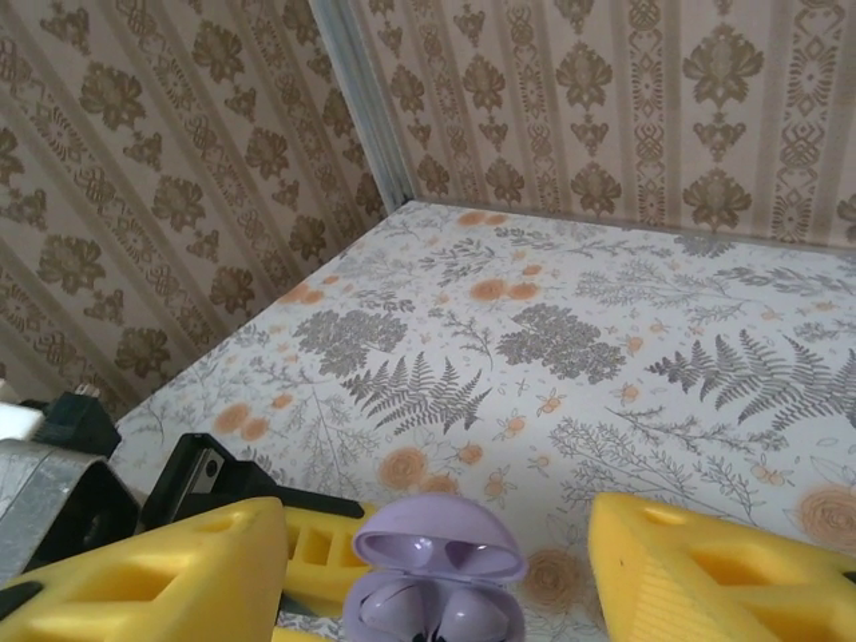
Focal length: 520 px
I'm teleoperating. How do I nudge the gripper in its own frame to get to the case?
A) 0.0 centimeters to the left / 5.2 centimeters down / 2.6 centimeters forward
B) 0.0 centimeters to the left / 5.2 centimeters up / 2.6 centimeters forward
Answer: A) 0.0 centimeters to the left / 5.2 centimeters down / 2.6 centimeters forward
